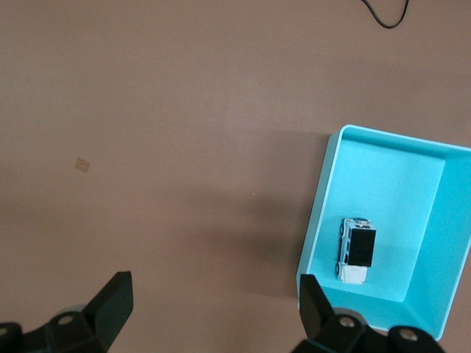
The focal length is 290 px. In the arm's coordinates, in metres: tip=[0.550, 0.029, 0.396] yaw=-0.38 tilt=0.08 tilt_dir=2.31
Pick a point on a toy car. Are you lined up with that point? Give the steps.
Toy car: at (357, 231)
Where the gripper would land: (245, 191)
Offset right in the image ≈ 0.201 m
Offset up in the image ≈ -0.067 m
Image right, in the arm's axes = (cos(yaw), sin(yaw)) = (cos(-0.38), sin(-0.38)) = (0.929, -0.371)
Image up, in the arm's axes = (-sin(yaw), cos(yaw)) = (0.371, 0.929)
Move = offset right × image right + offset up × image up = 0.201 × (0.929, -0.371) + (-0.067) × (0.371, 0.929) = (0.162, -0.137) m
Target = tip + move = (0.550, 0.029) + (0.162, -0.137) = (0.712, -0.108) m
Length of the move = √(0.162² + (-0.137)²) = 0.212 m
Lined up (within 0.02 m)? 0.212 ≥ 0.02, so no
